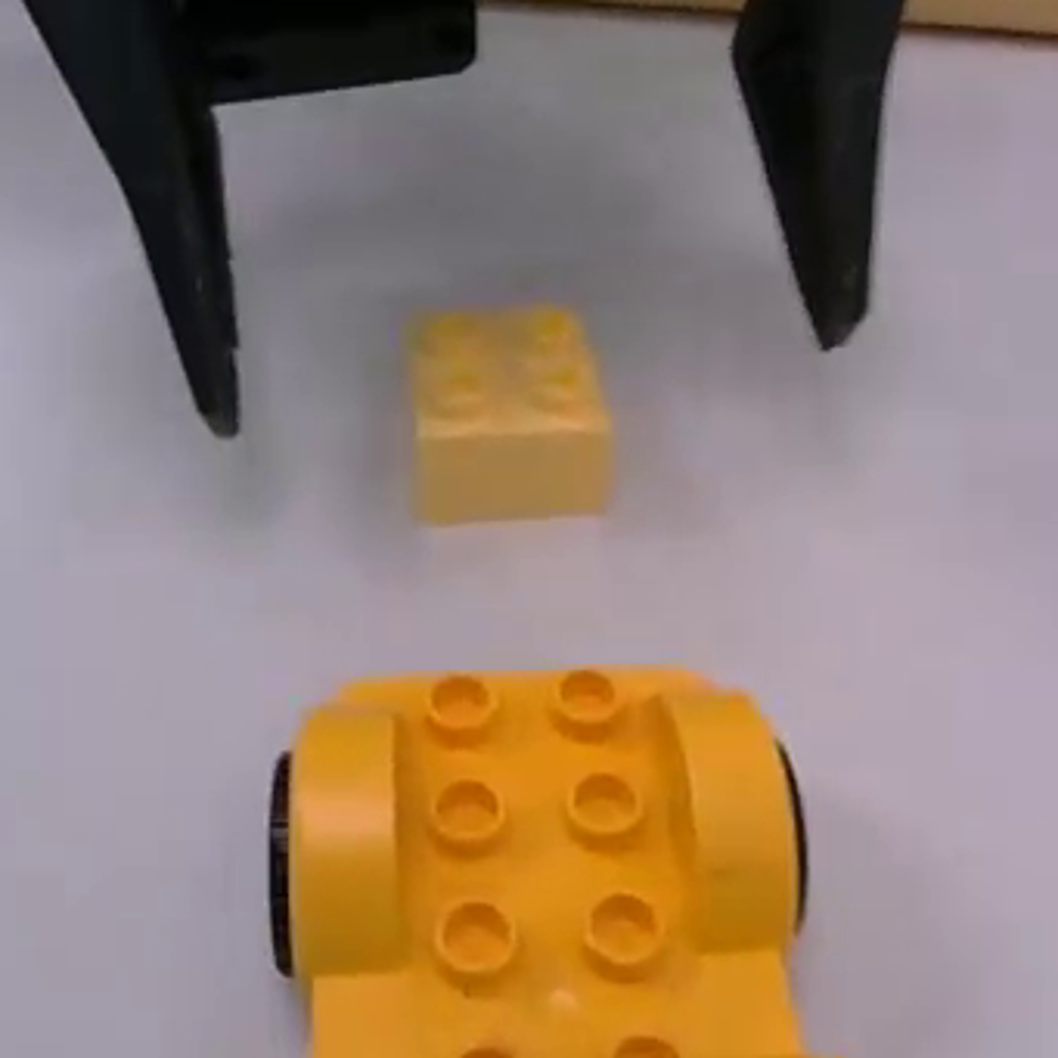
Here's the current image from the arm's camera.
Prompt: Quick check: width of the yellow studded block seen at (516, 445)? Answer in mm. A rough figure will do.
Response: 31

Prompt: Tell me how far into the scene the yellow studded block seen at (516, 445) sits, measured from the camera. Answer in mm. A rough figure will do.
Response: 197

